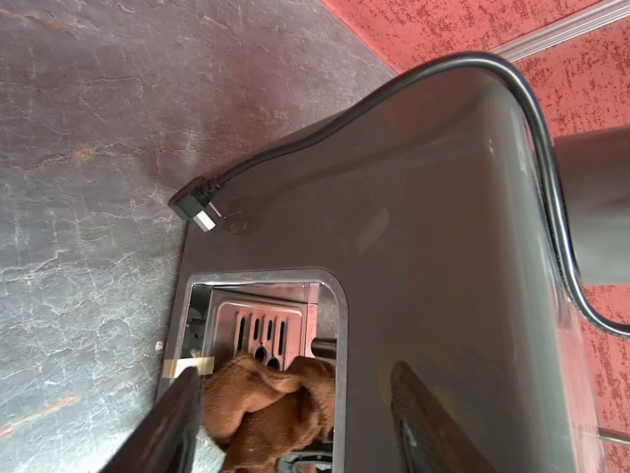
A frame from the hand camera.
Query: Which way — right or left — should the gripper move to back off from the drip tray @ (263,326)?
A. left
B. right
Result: B
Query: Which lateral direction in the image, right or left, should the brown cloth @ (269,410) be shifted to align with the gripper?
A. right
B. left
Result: A
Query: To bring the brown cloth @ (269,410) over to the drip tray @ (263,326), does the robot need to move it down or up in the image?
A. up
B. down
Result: A
